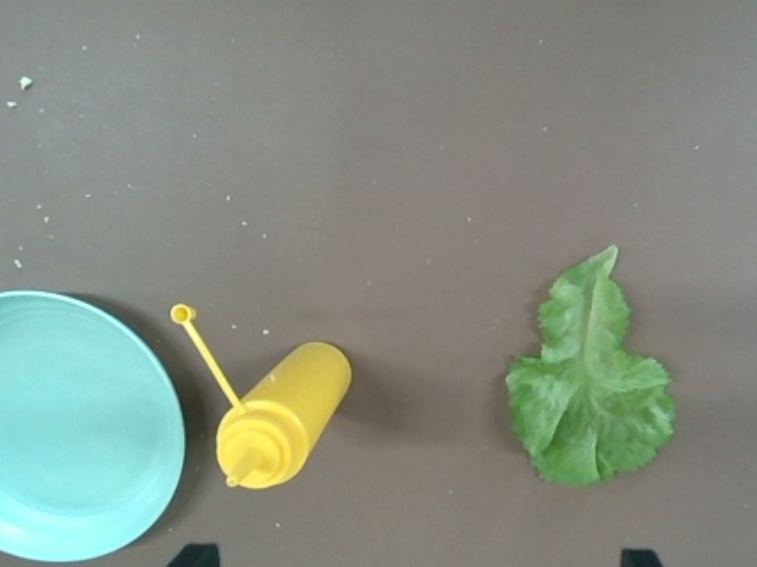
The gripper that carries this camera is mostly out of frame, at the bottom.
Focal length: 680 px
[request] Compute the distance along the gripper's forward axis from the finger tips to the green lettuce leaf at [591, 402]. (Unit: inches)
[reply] Estimated 12.3 in.
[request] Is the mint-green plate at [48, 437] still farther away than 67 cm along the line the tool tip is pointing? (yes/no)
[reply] No
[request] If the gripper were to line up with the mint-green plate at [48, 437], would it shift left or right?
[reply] Left for the mint-green plate at [48, 437].
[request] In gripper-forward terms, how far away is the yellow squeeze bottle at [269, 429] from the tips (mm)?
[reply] 175 mm.
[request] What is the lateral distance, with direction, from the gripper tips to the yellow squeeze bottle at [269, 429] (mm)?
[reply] Just about 89 mm left.
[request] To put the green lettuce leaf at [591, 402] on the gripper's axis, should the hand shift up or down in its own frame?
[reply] It's down.
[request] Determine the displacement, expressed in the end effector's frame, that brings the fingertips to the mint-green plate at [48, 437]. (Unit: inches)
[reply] You'd move 11.6 in left, 2.6 in down and 12.8 in forward.
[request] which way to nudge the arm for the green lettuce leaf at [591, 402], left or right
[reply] For the green lettuce leaf at [591, 402], it's right.
